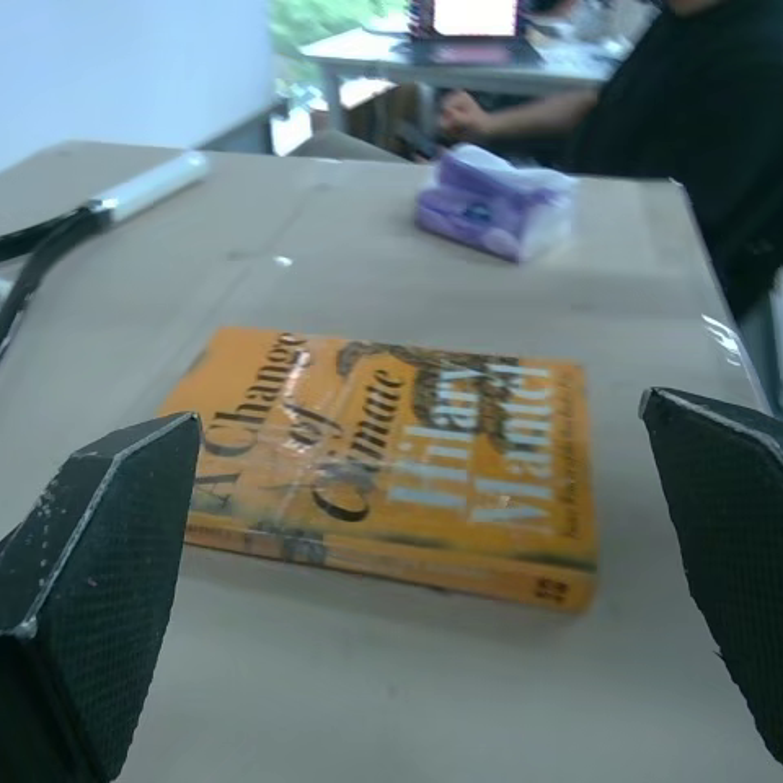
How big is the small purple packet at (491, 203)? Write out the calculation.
Actual size ≈ 13.2 cm
Opposite edges: (426, 183), (570, 228)
Size in the image = √((570 − 426)² + (228 − 183)²) = 151 px
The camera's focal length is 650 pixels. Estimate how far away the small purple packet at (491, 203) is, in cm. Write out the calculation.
Depth = focal length × actual size ÷ size in the image = 650 × 13.2 ÷ 151 = 56.8 cm
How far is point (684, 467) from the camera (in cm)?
9.1
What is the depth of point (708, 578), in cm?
8.4
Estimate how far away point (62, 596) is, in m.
0.060
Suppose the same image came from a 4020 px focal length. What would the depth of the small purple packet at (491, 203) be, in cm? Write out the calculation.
Depth = focal length × actual size ÷ size in the image = 4020 × 13.2 ÷ 151 = 351.4 cm
